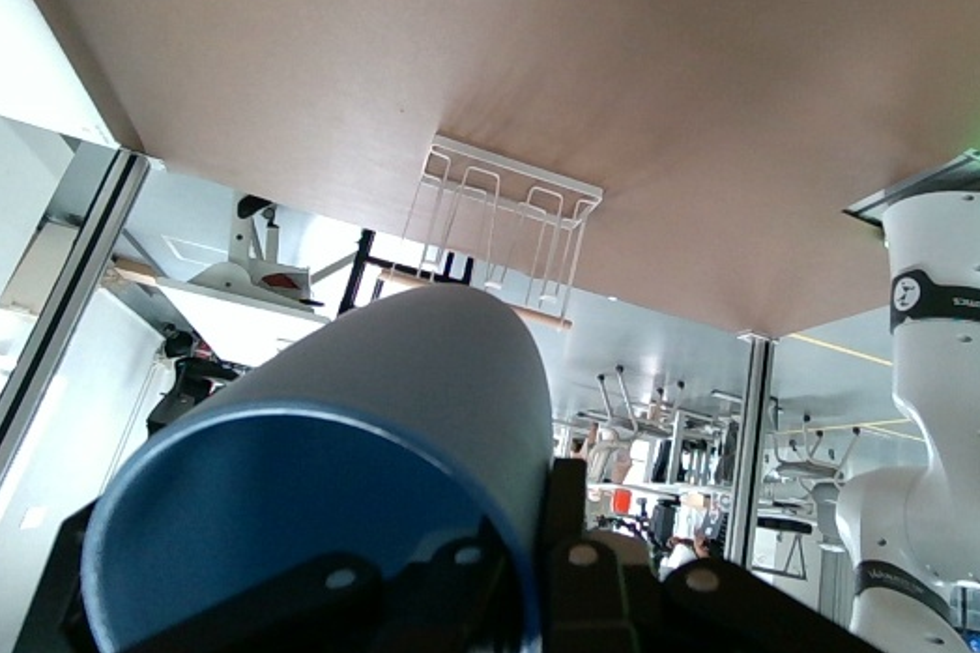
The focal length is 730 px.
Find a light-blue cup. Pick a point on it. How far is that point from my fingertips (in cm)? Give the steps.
Where the fingertips would meet: pixel (548, 500), depth ≈ 16.4 cm
Light-blue cup: pixel (397, 429), depth ≈ 11.3 cm
Forward = object depth - fingertip depth = 11.3 - 16.4 = -5.1 cm
Right of the fingertips ≈ -2.0 cm
Down from the fingertips ≈ -2.9 cm
Straight-line distance = √(forward² + right² + down²) = √((-5.1)² + (-2.0)² + (-2.9)²) = 6.2 cm
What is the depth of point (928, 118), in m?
0.680
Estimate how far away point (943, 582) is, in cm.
67.4
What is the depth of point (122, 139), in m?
1.110
